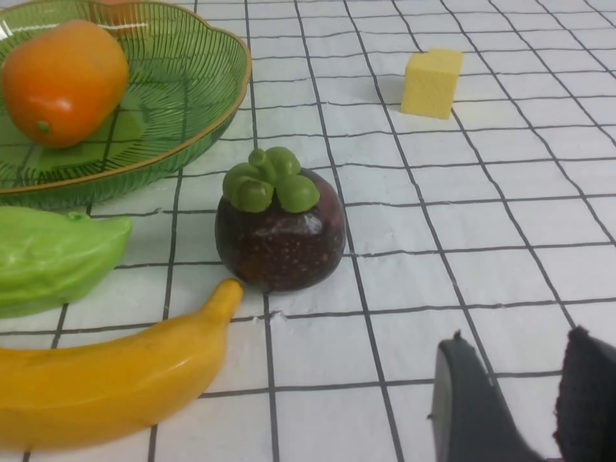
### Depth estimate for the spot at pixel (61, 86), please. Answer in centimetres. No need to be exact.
34

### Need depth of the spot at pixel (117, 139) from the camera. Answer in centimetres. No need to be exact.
39

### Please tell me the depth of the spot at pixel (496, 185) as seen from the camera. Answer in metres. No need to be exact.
0.36

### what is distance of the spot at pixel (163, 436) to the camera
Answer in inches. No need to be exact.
9

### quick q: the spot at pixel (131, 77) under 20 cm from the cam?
No

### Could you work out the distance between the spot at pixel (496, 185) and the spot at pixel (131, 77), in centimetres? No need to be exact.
28

